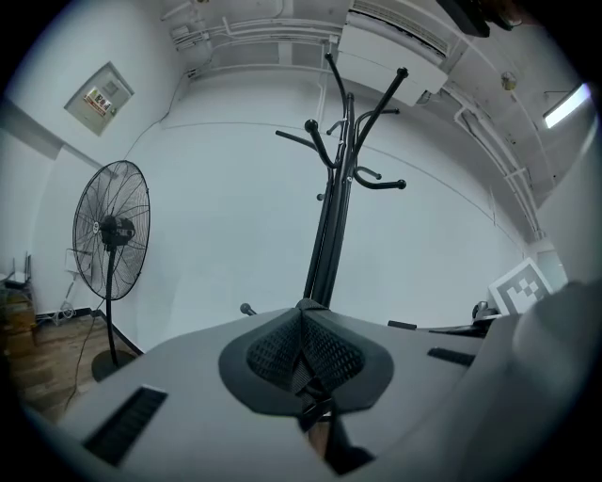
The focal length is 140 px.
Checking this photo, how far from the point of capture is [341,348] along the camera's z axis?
6.5cm

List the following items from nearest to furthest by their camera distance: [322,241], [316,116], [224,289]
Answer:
[322,241] < [224,289] < [316,116]

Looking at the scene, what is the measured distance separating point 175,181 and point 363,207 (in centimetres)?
148.1

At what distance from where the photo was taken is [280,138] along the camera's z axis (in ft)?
3.296

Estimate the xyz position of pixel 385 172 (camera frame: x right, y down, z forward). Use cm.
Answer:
(68.6, -54.8, 100.7)

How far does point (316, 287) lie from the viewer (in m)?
0.240

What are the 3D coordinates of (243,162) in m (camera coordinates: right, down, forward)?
(-0.433, -0.576, 0.944)

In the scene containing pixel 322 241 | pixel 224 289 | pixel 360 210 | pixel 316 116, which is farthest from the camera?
pixel 316 116

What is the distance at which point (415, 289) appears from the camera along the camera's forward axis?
845 millimetres

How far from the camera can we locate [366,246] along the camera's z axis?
0.878 m

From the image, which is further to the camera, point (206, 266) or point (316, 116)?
point (316, 116)

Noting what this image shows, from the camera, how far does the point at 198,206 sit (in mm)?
859

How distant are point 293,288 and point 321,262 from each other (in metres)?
0.605

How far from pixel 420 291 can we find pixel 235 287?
128.6cm

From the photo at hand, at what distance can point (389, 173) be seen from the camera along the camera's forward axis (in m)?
1.010

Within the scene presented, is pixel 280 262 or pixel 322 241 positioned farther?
pixel 280 262

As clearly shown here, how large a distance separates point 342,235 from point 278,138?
1.123 meters

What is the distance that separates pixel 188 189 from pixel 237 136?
604mm

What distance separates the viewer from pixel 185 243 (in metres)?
0.804

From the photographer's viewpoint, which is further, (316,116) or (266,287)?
(316,116)

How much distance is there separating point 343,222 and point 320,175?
80.2 cm

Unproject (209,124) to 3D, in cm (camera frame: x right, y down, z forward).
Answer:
(-90.1, -112.7, 102.3)

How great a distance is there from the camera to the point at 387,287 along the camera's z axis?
0.836 metres
